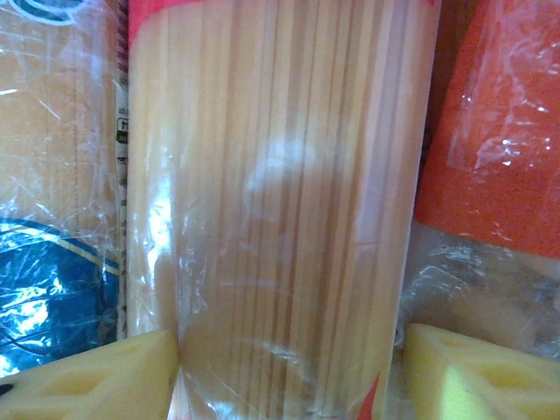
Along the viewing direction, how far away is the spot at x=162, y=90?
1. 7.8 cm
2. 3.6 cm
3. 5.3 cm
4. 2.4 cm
1.
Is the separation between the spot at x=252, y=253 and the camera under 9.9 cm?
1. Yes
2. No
1.
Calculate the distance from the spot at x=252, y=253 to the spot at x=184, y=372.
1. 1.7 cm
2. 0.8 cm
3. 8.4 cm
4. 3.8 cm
4.
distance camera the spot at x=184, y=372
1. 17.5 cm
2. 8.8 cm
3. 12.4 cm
2.
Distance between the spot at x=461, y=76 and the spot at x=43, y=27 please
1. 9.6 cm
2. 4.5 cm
1.
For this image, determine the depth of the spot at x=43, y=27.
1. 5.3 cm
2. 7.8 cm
2.
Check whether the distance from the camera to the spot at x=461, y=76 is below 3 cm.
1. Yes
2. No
2.
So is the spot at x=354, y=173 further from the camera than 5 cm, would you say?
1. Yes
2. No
1.
